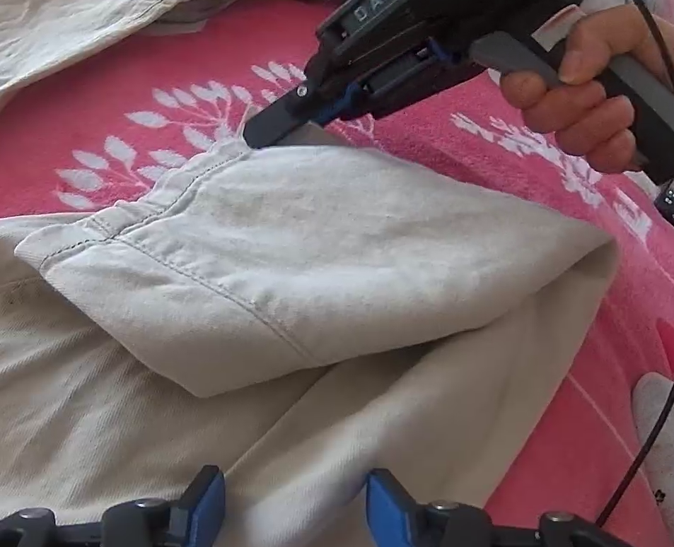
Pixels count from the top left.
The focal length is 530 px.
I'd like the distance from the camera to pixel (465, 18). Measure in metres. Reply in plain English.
In this image, the depth of pixel (465, 18) is roughly 0.200 metres.

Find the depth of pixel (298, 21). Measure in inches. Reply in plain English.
Looking through the camera, pixel (298, 21) is about 15.4 inches away.

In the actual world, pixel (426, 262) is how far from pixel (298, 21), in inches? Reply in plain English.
The direct distance between pixel (426, 262) and pixel (298, 21) works out to 11.7 inches.

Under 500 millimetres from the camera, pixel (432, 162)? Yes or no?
yes

